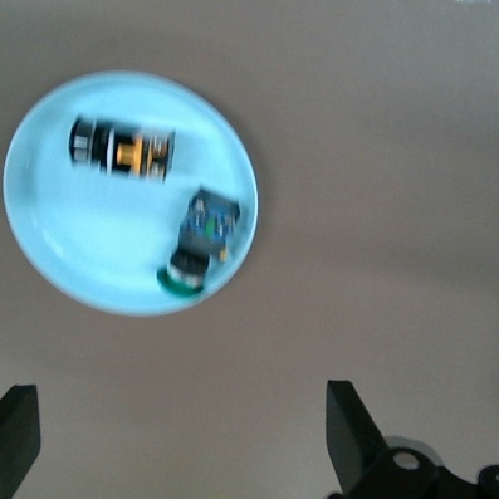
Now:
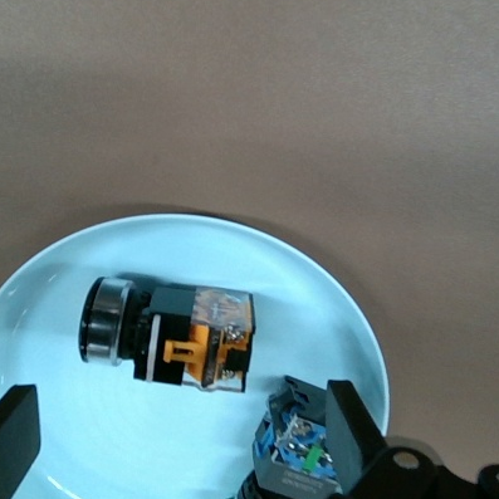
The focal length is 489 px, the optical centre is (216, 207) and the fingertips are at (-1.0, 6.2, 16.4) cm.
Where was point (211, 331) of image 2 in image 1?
[143, 142]
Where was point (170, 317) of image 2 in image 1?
[120, 137]
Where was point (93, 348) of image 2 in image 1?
[76, 153]
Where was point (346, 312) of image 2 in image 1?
[234, 147]
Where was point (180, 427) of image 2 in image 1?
[135, 220]
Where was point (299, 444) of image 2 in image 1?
[202, 221]
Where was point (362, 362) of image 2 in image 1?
[244, 178]
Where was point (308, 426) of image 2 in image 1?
[206, 209]
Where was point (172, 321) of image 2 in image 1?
[122, 139]
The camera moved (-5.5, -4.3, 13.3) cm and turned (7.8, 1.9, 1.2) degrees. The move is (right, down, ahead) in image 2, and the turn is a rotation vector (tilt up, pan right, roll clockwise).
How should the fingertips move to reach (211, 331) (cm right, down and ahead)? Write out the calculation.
Match in image 1: (143, 142)
Lens distortion: small
With the camera's turn undone = (143, 142) rotated by (-7.8, -1.9, -1.2) degrees = (126, 210)
Shift in y = 210 - 331 = -121 px
Pixels from centre = 210 - 207 = 3 px
Depth = (focal length · move down - pixels from centre · move ahead) / shift = (489 · (-4.3) - 3 · 13.3) / (-121) = (-2102.7 - 39.9) / (-121) = -2142.6 / (-121) = 17.7 cm
Right of the camera = (x - centre x) · depth / focal length = (211 - 216) · 17.7 / 489 = -0.2 cm
Down from the camera = (y - centre y) · depth / focal length = (331 - 207) · 17.7 / 489 = 4.5 cm
Offset = (right, down, depth) - fingertips = (-0.2, 4.5, 17.7) - (-1.0, 6.2, 16.4) = (0.8, -1.7, 1.3) cm
Is that point where the fingertips would close? maybe
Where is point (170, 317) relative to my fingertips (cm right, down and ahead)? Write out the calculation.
Match in image 1: (120, 137)
Lens distortion: small
With the camera's turn undone = (120, 137) rotated by (-7.8, -1.9, -1.2) degrees = (103, 206)
Shift in y = 206 - 317 = -111 px
Pixels from centre = 206 - 207 = -1 px
Depth = (focal length · move down - pixels from centre · move ahead) / shift = (489 · (-4.3) - (-1) · 13.3) / (-111) = (-2102.7 - (-13.3)) / (-111) = -2089.4 / (-111) = 18.8 cm
Right of the camera = (x - centre x) · depth / focal length = (170 - 216) · 18.8 / 489 = -1.8 cm
Down from the camera = (y - centre y) · depth / focal length = (317 - 207) · 18.8 / 489 = 4.2 cm
Offset = (right, down, depth) - fingertips = (-1.8, 4.2, 18.8) - (-1.0, 6.2, 16.4) = (-0.8, -2.0, 2.4) cm
Is that point where the fingertips would close? no
